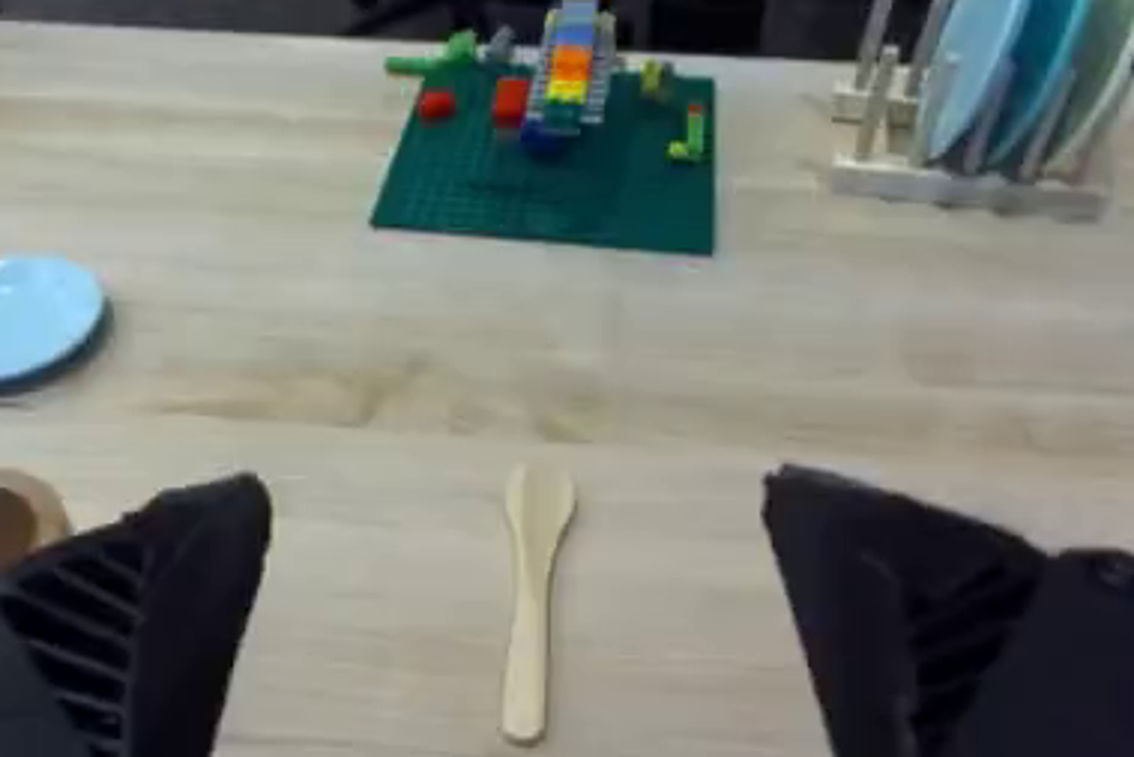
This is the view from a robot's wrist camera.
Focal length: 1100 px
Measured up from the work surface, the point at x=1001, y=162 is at 24mm.
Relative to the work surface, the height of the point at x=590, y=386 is 0mm.
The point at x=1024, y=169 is 25mm above the work surface.
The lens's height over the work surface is 308mm.
